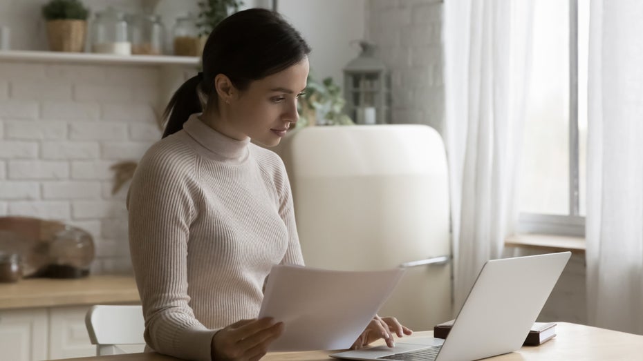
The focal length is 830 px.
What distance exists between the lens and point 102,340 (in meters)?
1.96

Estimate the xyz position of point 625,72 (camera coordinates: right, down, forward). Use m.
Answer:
(0.94, -0.33, 2.57)

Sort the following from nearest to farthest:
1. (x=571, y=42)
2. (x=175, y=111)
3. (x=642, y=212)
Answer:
(x=175, y=111)
(x=642, y=212)
(x=571, y=42)

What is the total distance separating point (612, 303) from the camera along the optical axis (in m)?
2.63

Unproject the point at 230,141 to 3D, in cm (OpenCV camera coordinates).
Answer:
(-19, -8, 177)

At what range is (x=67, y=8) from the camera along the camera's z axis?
3346 mm

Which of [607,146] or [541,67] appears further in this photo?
[541,67]

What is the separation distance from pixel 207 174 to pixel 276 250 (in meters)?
0.23

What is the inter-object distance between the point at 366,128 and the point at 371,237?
0.40 metres

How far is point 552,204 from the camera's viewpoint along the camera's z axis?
315 centimetres

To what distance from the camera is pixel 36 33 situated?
3.47 m

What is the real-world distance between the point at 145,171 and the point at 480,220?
1785 mm

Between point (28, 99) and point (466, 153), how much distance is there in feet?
5.95

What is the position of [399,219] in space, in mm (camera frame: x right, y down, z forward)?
(292, 147, 3102)

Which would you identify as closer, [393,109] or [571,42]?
[571,42]

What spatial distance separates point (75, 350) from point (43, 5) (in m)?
1.43

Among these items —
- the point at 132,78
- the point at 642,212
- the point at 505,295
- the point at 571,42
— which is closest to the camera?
the point at 505,295

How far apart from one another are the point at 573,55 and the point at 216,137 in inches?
68.7

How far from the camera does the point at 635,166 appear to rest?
258 centimetres

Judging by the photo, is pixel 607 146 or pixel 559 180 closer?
pixel 607 146

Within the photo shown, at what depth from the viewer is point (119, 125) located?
362cm

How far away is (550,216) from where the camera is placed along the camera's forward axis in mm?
3131

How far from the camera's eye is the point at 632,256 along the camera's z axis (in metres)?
2.59
